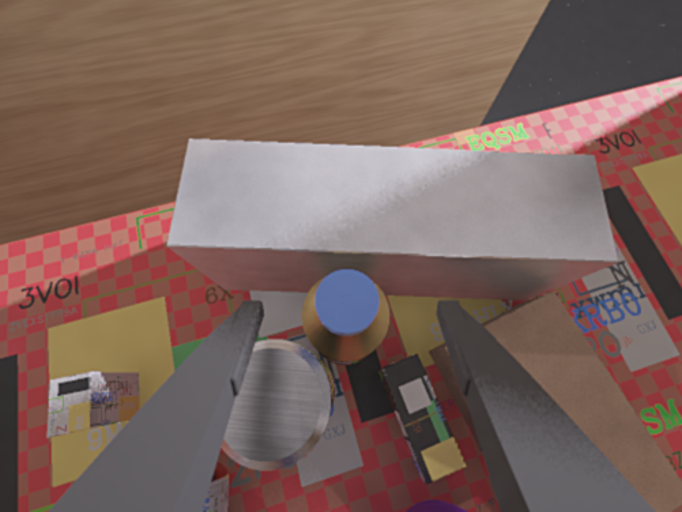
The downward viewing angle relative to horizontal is 72°.
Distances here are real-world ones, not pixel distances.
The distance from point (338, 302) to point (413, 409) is 5.3 inches.
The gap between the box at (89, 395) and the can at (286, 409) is 3.8 inches.
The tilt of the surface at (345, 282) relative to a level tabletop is 0°.
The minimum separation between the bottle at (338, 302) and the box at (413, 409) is 0.5 inches.
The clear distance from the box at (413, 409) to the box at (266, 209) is 1.9 inches.
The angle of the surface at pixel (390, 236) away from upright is 90°.
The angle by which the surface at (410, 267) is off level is 90°.
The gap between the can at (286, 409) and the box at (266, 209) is 2.0 inches.
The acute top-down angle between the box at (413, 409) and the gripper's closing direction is 69°.
